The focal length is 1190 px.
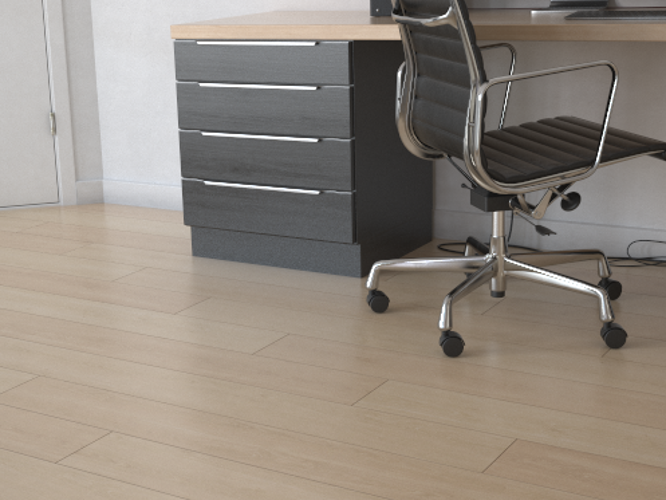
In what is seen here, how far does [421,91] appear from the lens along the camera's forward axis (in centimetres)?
315

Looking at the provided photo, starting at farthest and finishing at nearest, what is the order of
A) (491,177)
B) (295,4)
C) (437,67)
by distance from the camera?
(295,4)
(437,67)
(491,177)

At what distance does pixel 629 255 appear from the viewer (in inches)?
144

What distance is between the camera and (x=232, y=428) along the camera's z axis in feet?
8.16

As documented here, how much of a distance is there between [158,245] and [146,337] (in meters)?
0.97

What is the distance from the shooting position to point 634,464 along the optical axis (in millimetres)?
2302

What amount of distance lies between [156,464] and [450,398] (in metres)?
0.69

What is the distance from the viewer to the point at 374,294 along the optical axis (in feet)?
10.6

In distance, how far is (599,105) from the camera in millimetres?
3668

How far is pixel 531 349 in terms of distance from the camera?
2938 millimetres

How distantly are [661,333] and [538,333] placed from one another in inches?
11.7

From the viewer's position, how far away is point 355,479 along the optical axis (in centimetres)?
225

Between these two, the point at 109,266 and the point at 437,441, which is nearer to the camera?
the point at 437,441

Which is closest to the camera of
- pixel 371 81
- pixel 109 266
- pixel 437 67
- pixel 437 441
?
pixel 437 441

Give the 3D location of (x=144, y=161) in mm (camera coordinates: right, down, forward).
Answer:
(-735, -345, 4585)

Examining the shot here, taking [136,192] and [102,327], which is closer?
[102,327]

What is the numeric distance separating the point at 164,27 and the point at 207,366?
1.92 m

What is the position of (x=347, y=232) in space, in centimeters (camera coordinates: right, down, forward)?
(4, -5, 351)

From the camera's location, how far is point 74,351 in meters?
2.97

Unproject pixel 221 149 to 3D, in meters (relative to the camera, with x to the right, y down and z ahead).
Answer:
(-0.34, -0.31, 3.66)

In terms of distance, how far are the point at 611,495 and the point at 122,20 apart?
2.94 meters

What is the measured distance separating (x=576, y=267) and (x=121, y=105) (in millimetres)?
1913
